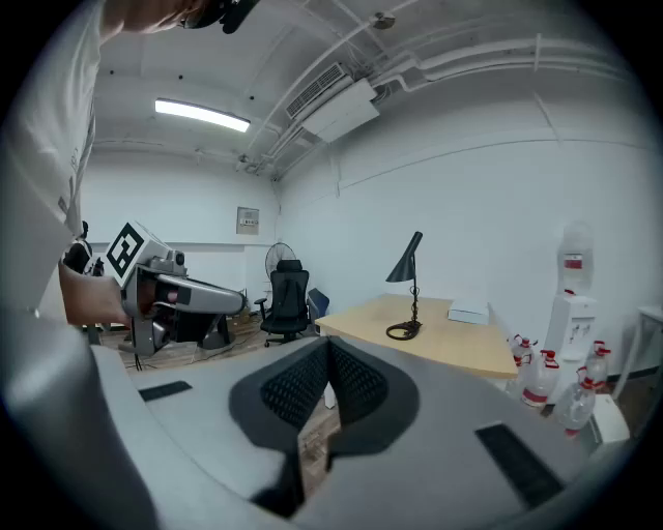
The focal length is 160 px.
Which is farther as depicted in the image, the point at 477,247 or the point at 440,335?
the point at 477,247

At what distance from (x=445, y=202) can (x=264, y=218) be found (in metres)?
3.12

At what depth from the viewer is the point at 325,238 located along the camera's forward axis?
2.29 meters

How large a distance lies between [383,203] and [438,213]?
60.6cm

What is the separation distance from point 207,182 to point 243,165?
776 mm

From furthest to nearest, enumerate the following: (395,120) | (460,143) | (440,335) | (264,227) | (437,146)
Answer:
1. (264,227)
2. (395,120)
3. (437,146)
4. (460,143)
5. (440,335)

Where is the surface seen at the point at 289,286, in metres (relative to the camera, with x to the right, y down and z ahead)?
(-0.523, 0.302, 1.833)

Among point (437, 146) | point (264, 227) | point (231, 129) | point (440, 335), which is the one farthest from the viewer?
point (264, 227)

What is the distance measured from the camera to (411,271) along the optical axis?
2.269 ft

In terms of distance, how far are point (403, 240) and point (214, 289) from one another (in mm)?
1636

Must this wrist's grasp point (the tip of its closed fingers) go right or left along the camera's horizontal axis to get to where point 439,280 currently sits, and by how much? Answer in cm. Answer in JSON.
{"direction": "right", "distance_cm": 99.5}

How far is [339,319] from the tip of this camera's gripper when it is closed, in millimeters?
894

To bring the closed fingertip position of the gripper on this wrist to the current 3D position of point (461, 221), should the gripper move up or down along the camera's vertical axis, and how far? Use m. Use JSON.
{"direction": "up", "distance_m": 0.410}

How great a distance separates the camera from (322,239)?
7.679 ft

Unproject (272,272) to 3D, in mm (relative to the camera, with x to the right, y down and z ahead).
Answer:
(-791, 152, 1982)

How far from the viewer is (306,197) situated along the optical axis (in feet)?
8.62

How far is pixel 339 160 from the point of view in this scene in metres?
2.12

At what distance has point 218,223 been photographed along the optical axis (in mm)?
2419

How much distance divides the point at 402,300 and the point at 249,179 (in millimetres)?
3465

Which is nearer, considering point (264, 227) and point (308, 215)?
point (308, 215)

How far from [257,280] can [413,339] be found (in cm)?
298.0

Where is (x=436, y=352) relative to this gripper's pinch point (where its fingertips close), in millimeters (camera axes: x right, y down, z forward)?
(422, 313, 400)

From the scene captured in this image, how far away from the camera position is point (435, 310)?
39.12 inches

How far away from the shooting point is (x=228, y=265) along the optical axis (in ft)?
8.50

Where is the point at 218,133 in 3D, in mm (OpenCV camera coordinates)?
(-1751, -1959, 1649)

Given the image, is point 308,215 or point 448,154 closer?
point 448,154

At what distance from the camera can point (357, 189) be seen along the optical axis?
1.89 meters
